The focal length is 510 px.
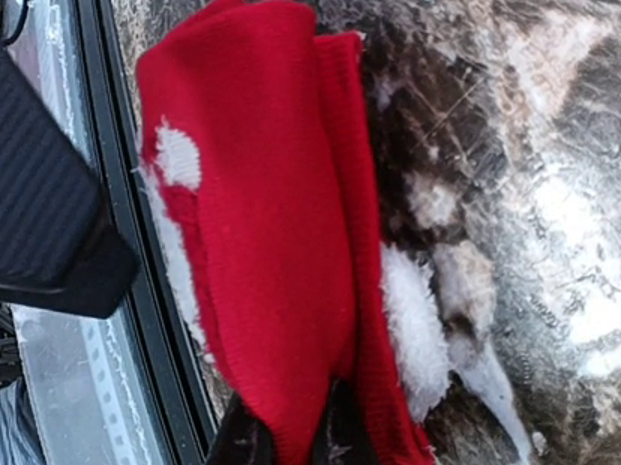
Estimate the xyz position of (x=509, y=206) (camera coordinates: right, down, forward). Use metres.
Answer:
(0.027, -0.004, 0.067)

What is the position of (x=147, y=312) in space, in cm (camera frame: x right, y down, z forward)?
(-5.8, 2.9, 17.5)

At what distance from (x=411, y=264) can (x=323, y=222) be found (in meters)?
0.018

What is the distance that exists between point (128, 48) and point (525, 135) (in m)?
0.154

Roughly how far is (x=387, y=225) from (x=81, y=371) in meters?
0.239

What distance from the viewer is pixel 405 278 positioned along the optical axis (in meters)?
0.079

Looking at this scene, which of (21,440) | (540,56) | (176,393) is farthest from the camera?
(21,440)

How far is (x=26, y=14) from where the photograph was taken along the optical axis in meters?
0.342

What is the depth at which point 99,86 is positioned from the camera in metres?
0.200

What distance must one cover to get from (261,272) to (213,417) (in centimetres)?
9.3

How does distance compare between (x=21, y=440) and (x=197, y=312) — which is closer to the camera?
(x=197, y=312)

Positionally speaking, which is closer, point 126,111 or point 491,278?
point 491,278

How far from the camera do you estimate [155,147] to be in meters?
0.076

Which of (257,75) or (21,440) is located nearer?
(257,75)

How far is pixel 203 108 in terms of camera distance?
0.071m

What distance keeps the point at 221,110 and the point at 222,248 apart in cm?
1.9

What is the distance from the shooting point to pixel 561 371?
6.2 centimetres

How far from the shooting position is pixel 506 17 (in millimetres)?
63

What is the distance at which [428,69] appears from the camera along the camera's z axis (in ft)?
0.245

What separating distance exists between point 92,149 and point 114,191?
0.121 feet

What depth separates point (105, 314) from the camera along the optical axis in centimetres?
10.0

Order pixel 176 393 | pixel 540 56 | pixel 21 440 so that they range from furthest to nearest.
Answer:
pixel 21 440
pixel 176 393
pixel 540 56

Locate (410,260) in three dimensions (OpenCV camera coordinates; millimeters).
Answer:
(16, 4, 81)
